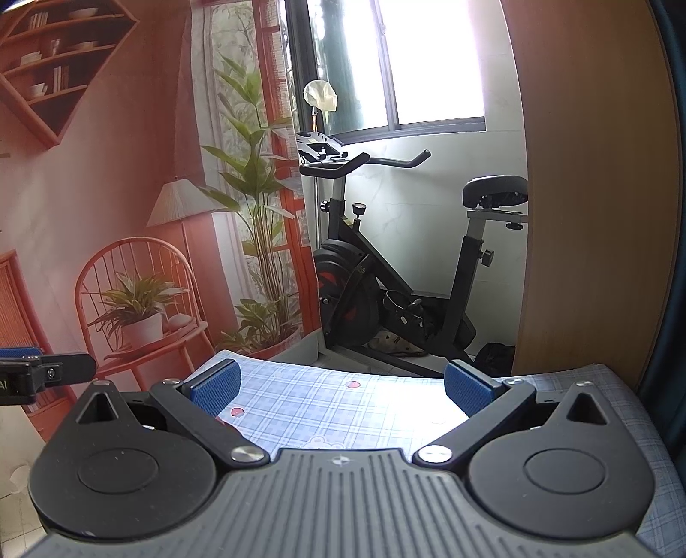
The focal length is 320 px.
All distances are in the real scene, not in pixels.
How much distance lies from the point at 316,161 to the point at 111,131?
2.414 feet

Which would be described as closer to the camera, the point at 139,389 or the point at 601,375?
the point at 601,375

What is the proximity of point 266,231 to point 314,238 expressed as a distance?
0.947ft

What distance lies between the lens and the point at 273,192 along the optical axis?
111.1cm

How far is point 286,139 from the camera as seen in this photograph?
3.603 ft

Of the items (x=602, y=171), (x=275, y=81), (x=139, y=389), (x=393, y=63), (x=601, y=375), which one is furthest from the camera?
(x=393, y=63)

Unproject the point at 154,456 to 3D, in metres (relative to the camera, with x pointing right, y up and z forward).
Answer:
(-0.037, -0.034, 0.050)

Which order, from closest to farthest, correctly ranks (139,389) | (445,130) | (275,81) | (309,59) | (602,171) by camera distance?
(602,171)
(139,389)
(275,81)
(445,130)
(309,59)

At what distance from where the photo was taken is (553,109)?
0.406 metres

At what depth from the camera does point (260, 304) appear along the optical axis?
1153 mm

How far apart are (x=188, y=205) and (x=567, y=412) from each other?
1.021 m

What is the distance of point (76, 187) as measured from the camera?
623 mm

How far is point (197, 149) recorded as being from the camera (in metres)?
0.878

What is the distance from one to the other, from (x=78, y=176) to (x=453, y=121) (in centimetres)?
140.1

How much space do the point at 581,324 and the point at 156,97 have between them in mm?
1220

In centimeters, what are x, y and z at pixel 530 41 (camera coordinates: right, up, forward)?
(34.2, 43.4, 37.5)

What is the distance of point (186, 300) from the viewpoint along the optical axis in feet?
3.110

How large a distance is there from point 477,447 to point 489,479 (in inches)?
0.58

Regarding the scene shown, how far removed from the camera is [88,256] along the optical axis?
27.14 inches

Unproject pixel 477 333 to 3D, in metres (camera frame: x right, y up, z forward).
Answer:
(0.597, -0.214, 1.290)

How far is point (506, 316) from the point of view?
1.186 metres

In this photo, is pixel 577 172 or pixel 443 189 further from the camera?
pixel 443 189

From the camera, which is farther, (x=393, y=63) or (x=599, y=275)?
(x=393, y=63)
